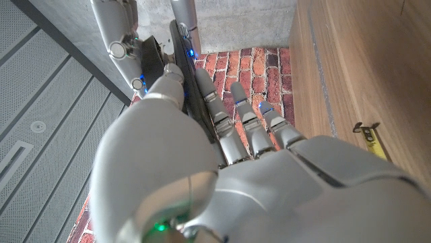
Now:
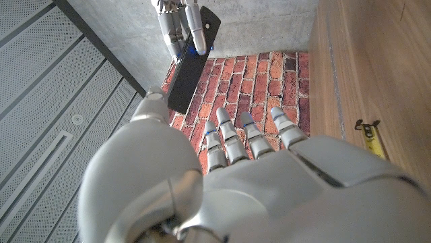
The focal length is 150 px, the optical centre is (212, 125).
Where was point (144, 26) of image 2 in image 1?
hidden
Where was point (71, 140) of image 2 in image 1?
[31, 151]
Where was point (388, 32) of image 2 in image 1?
[385, 28]
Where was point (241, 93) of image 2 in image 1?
[225, 91]
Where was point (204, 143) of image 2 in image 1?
hidden
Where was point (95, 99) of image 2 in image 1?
[59, 102]
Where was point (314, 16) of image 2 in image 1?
[293, 12]
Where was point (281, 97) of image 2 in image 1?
[265, 94]
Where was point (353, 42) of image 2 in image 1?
[342, 38]
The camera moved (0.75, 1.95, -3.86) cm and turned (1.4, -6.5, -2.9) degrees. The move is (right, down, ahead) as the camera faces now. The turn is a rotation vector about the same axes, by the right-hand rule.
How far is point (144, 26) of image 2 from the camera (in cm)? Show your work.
Same point in image 1: hidden, so can't triangulate
Depth by eye ~ 102.2 cm
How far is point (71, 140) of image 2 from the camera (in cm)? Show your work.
Same point in image 1: (31, 151)
Lens distortion: small
Without the rotation = (31, 151) rotated by (-1.4, 6.5, 2.9) degrees = (66, 144)
Shift in x = 66 - 71 = -5 px, too small to triangulate
Depth by eye ~ 111.9 cm
